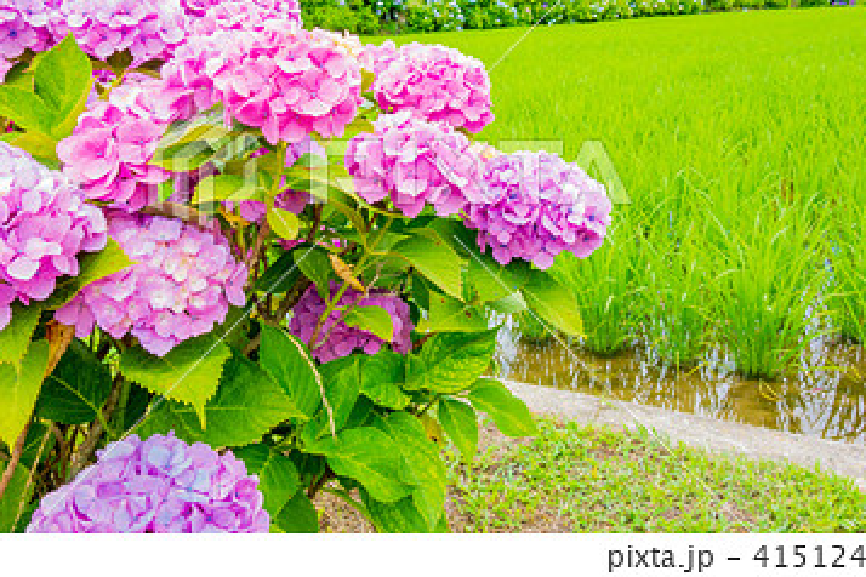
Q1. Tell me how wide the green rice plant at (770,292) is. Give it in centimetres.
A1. 27.2 centimetres.

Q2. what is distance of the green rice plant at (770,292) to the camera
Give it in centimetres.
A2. 268.3 centimetres.

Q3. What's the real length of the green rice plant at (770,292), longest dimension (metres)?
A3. 0.450 metres.

